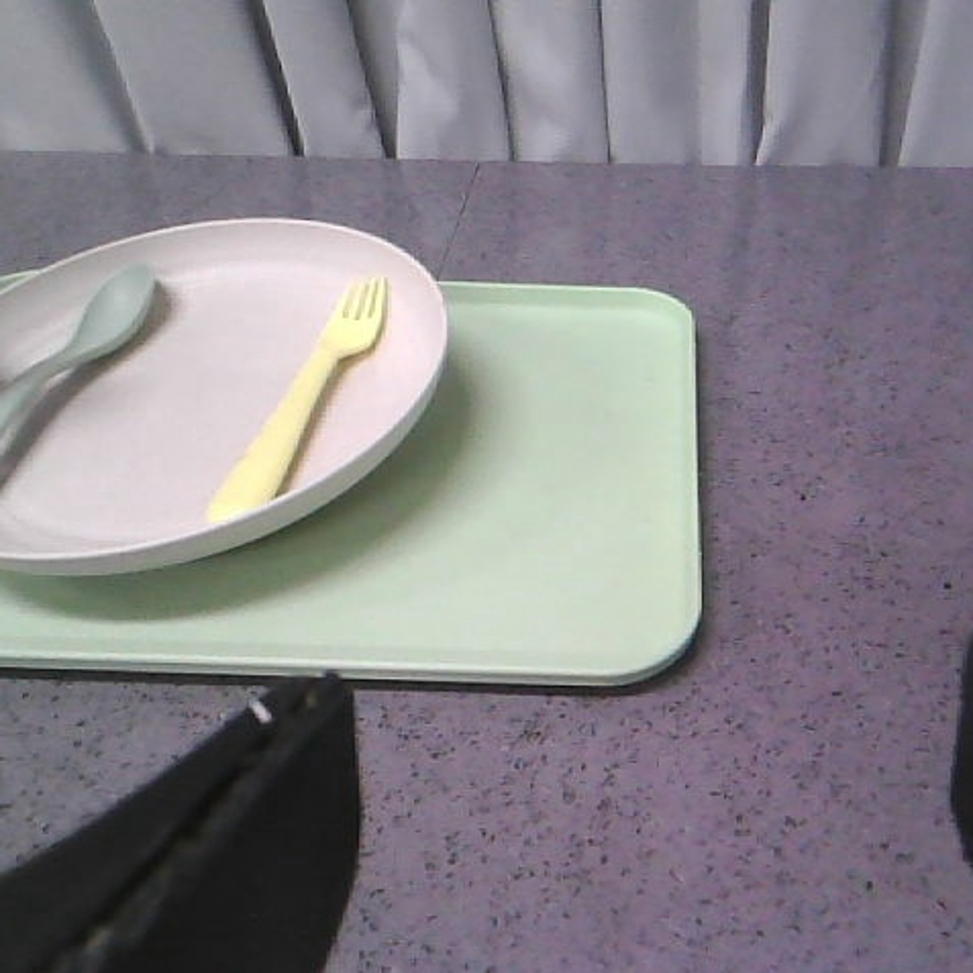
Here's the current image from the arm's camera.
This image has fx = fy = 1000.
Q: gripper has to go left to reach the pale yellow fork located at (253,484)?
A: yes
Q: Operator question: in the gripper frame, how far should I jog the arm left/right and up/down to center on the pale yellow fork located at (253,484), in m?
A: 0.160 m left; 0.082 m down
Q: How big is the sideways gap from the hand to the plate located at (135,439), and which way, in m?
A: 0.222 m left
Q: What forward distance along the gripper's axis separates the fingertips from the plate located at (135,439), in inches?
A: 12.6 in
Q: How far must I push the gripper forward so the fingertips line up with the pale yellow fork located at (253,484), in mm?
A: 287 mm
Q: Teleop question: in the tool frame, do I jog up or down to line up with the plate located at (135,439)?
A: down
